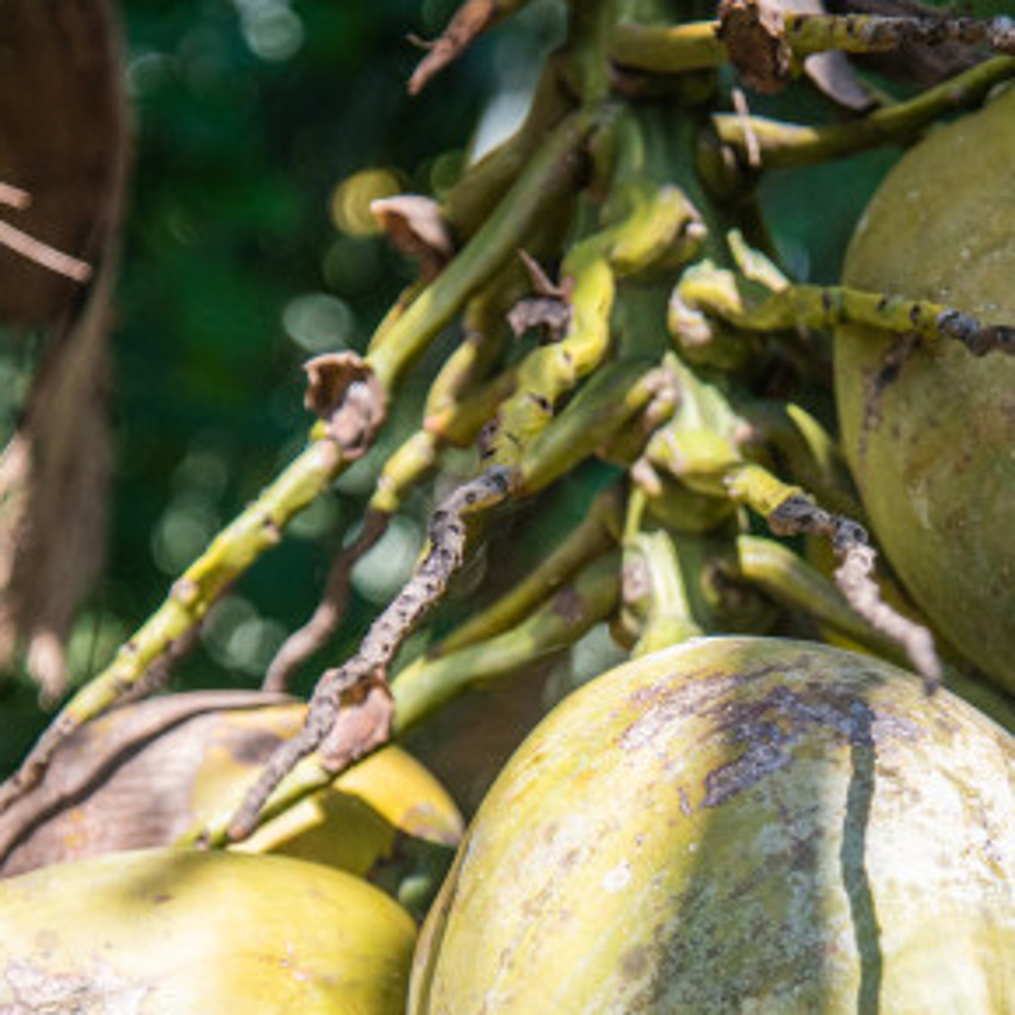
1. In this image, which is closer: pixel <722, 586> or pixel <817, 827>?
pixel <817, 827>
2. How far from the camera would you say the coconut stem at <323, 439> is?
85.9 centimeters
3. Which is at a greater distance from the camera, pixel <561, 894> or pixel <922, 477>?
pixel <922, 477>
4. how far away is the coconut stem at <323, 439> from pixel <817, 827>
22.7 centimeters
